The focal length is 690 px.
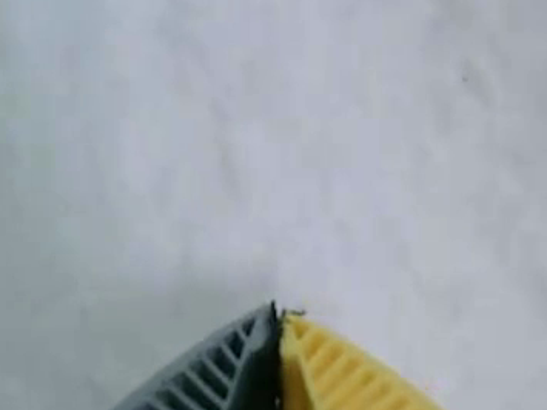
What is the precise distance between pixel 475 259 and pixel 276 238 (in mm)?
42

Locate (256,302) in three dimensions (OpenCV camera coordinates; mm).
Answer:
(-4, 21, 148)

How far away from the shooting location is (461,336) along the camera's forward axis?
0.449 feet

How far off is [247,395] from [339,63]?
0.257ft

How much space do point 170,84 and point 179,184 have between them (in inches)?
0.93

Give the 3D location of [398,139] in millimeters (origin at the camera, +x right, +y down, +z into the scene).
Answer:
(27, -14, 147)

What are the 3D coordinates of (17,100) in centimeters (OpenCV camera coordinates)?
(-6.0, -2.4, 16.9)

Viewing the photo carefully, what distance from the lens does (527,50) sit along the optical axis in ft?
0.473

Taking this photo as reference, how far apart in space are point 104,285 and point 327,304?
0.163 ft

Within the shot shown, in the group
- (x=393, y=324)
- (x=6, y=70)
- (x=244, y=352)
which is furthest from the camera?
(x=6, y=70)

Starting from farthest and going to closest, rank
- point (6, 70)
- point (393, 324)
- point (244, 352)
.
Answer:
point (6, 70) > point (393, 324) > point (244, 352)

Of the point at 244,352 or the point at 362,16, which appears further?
the point at 362,16

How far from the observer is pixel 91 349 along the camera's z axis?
15.4 cm

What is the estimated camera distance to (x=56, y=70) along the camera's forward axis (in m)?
0.169

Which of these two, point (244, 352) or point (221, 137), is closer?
point (244, 352)

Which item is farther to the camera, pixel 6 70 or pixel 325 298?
pixel 6 70

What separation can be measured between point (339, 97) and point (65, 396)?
3.45 inches

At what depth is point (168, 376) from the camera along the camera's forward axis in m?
0.106

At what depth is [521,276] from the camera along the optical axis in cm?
13.6

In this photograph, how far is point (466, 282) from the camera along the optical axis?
13.9cm

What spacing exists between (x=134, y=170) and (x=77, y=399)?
0.168ft

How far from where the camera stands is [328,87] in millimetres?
153

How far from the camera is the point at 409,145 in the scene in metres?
0.146
